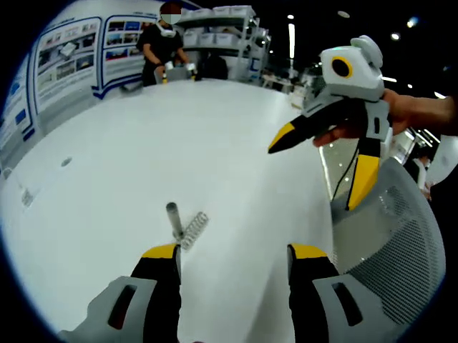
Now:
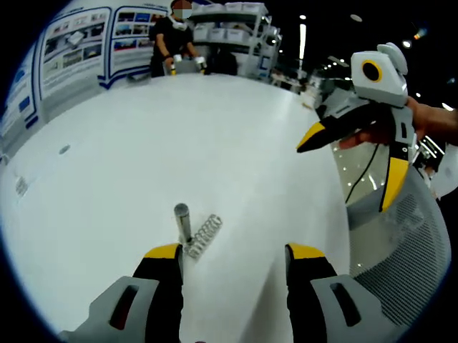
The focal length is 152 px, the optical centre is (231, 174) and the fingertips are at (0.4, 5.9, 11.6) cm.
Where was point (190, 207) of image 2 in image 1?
[179, 206]
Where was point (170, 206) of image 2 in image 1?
[163, 207]
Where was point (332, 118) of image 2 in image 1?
[303, 117]
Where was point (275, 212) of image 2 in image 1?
[259, 210]
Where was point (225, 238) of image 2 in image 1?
[214, 233]
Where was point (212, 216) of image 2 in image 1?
[199, 213]
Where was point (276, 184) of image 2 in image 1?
[261, 184]
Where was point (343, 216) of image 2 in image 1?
[327, 212]
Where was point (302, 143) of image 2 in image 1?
[273, 144]
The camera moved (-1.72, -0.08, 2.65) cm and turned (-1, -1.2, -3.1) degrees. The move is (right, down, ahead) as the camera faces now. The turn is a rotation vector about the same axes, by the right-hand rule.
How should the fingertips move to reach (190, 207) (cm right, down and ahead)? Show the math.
In image 1: (179, 206)
Lens distortion: small
With the camera's turn undone = (179, 206) rotated by (1, 1.2, 3.1) degrees = (181, 200)
Parallax in x = 181 − 190 = -9 px, too small to triangulate
Depth by eye ≈ 17.5 cm
Right of the camera ≈ -4.9 cm
Down from the camera ≈ 3.9 cm
From the fingertips = (right, down, depth) − fingertips = (-4.9, 3.9, 17.5) − (0.4, 5.9, 11.6) = (-5.3, -2.0, 5.9) cm
Between the fingers? no
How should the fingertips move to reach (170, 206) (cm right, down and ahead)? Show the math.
In image 1: (163, 207)
Lens distortion: small
With the camera's turn undone = (163, 207) rotated by (1, 1.2, 3.1) degrees = (165, 200)
Parallax in y = 200 − 206 = -6 px, too small to triangulate
Depth by eye ≈ 17.0 cm
Right of the camera ≈ -7.3 cm
Down from the camera ≈ 3.8 cm
From the fingertips = (right, down, depth) − fingertips = (-7.3, 3.8, 17.0) − (0.4, 5.9, 11.6) = (-7.7, -2.1, 5.4) cm
Between the fingers? no
